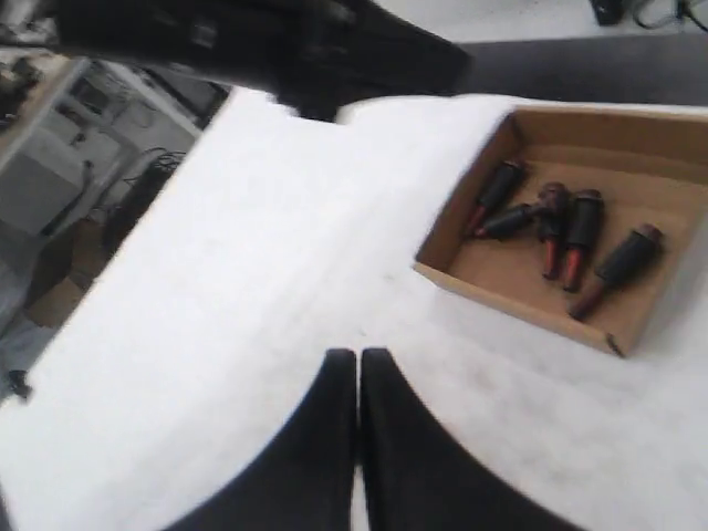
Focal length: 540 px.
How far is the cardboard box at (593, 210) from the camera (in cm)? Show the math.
Actual size ≈ 15.6 cm
Edges: (474, 163), (686, 247)
Size in the image = √((686 − 474)² + (247 − 163)²) = 228 px
Distance = focal length × actual size / size in the image = 540 × 15.6 / 228 = 36.9 cm
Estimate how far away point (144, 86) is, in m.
1.87
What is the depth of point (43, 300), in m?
2.03
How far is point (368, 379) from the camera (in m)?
0.10
